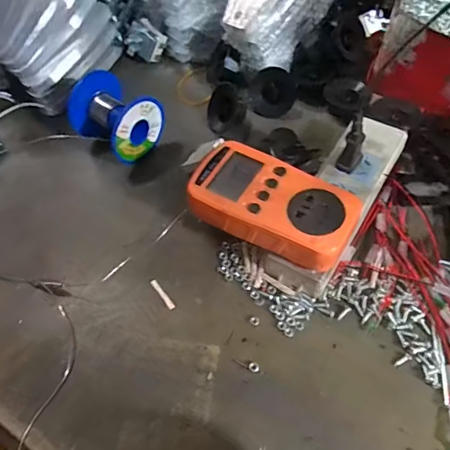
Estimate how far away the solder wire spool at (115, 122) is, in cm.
41.4
